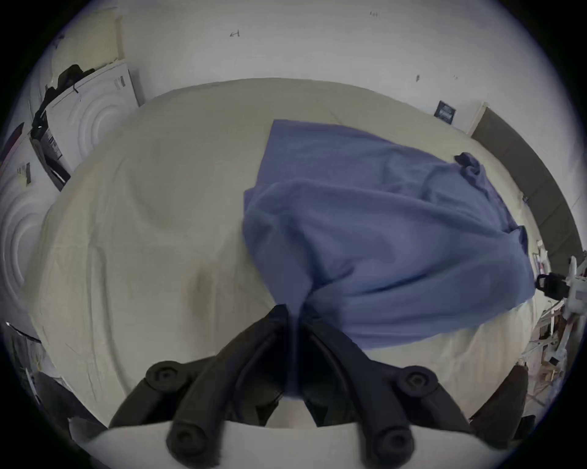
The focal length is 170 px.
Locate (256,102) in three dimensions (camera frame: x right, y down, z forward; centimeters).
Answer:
(-7.8, -27.4, 28.3)

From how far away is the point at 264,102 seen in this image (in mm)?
280

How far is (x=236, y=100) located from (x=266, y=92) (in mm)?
77

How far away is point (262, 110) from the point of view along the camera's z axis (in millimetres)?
257

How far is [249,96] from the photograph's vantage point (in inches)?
12.12

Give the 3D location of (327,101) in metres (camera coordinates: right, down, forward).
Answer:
(0.072, -0.284, 0.292)

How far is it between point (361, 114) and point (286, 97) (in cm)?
16.3

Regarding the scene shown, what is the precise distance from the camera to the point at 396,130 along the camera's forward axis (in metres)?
0.249

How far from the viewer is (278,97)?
29.6cm

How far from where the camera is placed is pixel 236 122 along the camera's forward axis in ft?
0.767

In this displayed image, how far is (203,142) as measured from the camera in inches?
8.16

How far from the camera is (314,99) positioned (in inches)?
11.67

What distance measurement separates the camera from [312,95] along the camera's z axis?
1.016 feet

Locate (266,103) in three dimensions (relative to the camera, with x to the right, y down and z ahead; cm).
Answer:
(-5.5, -26.3, 27.8)
